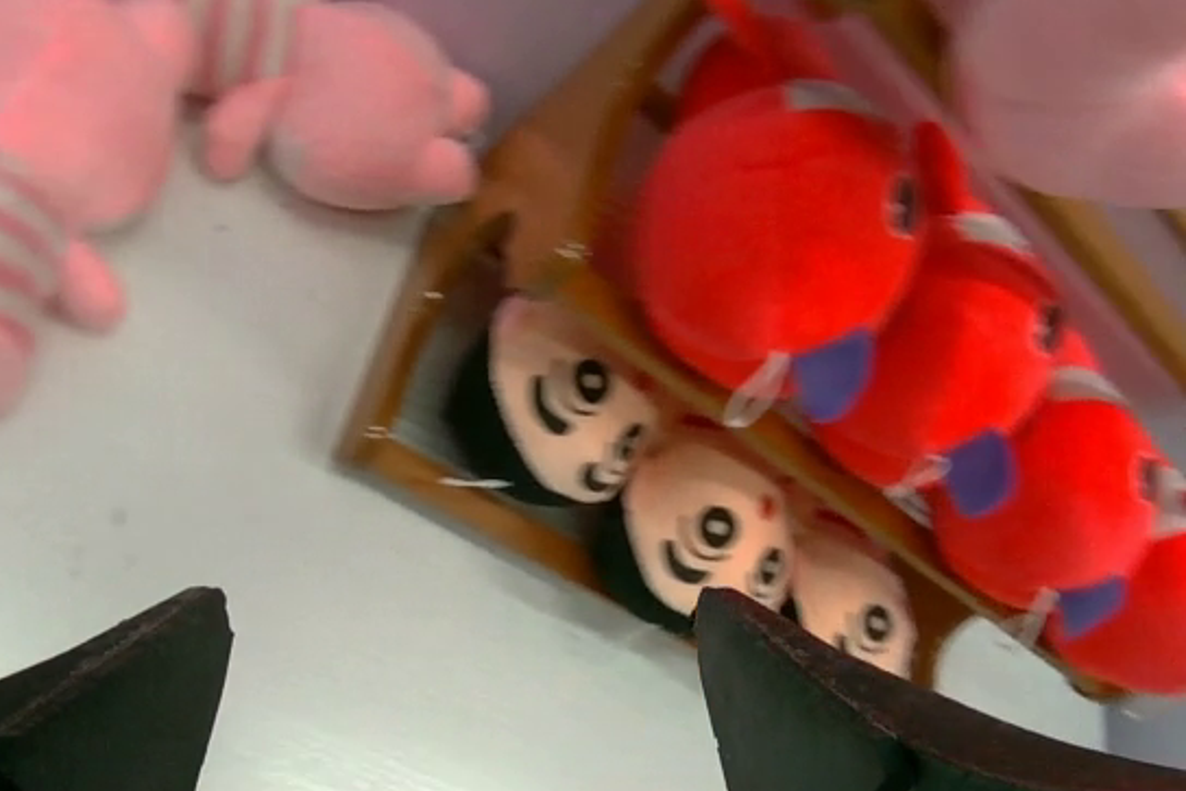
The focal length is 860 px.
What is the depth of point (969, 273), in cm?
33.1
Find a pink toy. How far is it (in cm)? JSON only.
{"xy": [349, 94], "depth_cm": 40.5}
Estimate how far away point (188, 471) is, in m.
0.392
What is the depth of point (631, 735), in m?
0.507
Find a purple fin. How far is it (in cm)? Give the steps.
Position in the image: (833, 371)
Edges: (797, 396), (870, 367)
Span in the image = √((870 - 797)² + (396 - 367)²) = 79 px
Real span ≈ 2.9 cm
Depth = focal length × real span / span in the image = 860 × 2.9 / 79 = 31.6 cm
